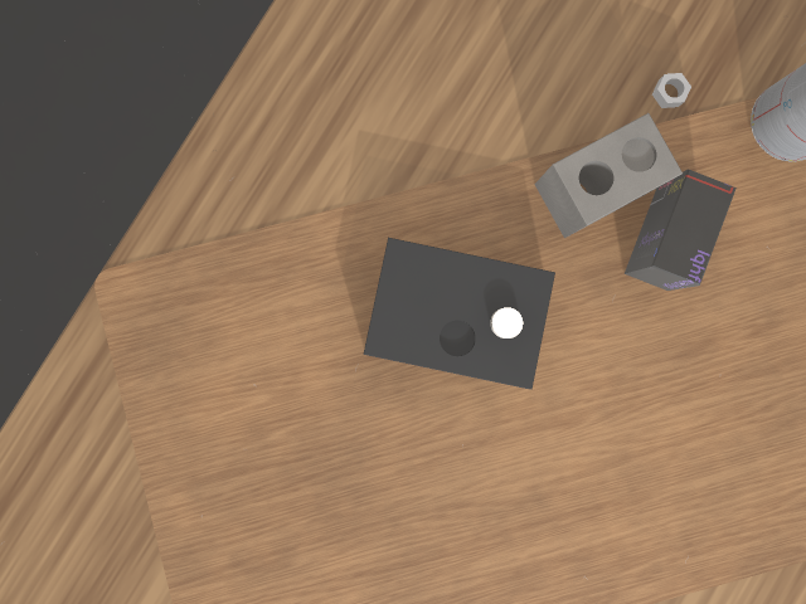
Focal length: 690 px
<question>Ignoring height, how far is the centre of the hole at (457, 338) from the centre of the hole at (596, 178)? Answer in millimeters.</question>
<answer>121 mm</answer>
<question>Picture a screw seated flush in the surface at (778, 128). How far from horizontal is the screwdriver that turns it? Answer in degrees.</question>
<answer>0 degrees</answer>
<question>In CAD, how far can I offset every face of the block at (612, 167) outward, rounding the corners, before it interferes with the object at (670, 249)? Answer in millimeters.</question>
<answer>3 mm</answer>
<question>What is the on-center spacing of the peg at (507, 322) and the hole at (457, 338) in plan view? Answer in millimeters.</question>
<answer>30 mm</answer>
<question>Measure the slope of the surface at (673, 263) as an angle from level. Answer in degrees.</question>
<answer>0 degrees</answer>
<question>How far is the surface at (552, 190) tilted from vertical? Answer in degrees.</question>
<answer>0 degrees</answer>
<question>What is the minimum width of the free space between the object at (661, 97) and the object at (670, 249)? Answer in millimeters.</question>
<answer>53 mm</answer>
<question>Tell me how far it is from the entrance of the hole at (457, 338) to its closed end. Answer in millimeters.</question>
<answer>5 mm</answer>
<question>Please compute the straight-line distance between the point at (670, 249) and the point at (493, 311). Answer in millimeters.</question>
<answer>108 mm</answer>
